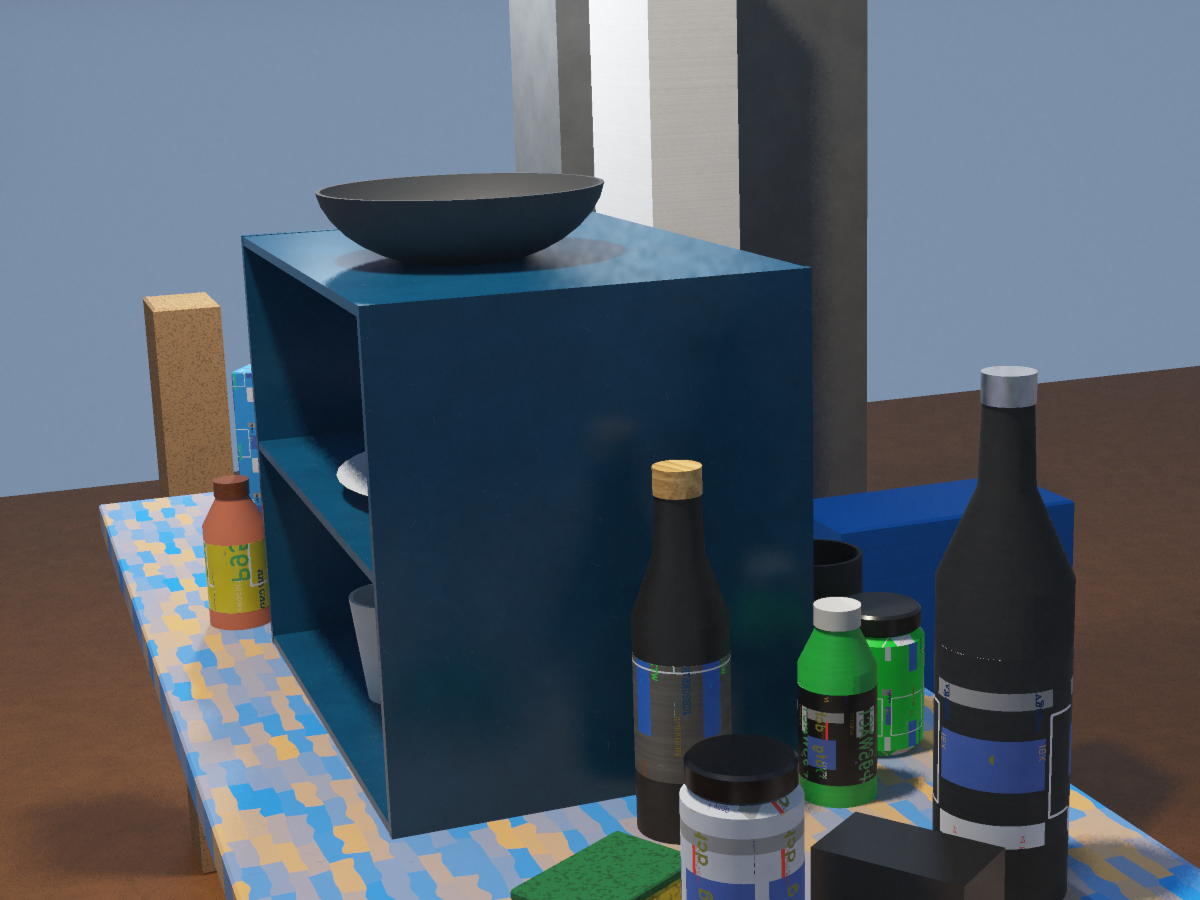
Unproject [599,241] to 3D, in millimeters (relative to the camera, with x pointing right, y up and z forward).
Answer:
(0, 151, 1334)

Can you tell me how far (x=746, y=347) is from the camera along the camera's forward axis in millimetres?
1160

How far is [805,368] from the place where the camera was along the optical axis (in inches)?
46.38

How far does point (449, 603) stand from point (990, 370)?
1.171ft

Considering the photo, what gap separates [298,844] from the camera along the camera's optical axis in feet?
3.753

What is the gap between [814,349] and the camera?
9.802 feet

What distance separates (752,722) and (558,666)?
146mm

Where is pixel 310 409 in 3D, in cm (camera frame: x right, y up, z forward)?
(-23.3, 3.3, 148.3)

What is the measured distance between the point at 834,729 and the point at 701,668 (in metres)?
0.113

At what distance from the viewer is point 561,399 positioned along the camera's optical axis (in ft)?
3.689

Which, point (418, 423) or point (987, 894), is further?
point (418, 423)

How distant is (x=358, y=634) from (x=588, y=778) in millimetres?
245

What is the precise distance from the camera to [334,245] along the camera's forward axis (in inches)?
53.62

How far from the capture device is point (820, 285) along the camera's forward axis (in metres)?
2.967

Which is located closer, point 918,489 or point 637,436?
point 637,436

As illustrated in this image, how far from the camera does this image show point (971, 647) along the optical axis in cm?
99.9

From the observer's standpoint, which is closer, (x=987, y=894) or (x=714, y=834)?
(x=714, y=834)
